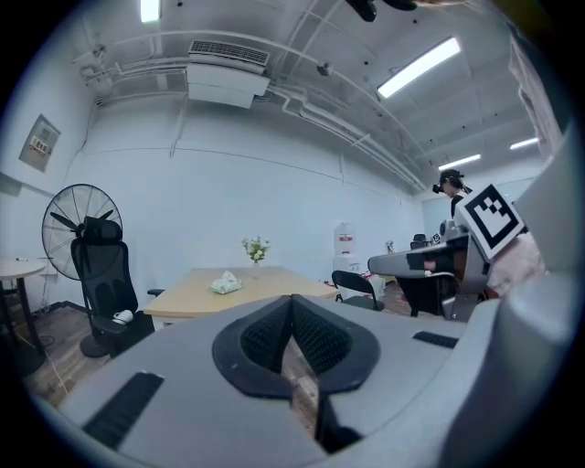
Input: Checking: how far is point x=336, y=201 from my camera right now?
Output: The camera is 2.19 m from point x=336, y=201.
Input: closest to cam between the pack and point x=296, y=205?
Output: the pack
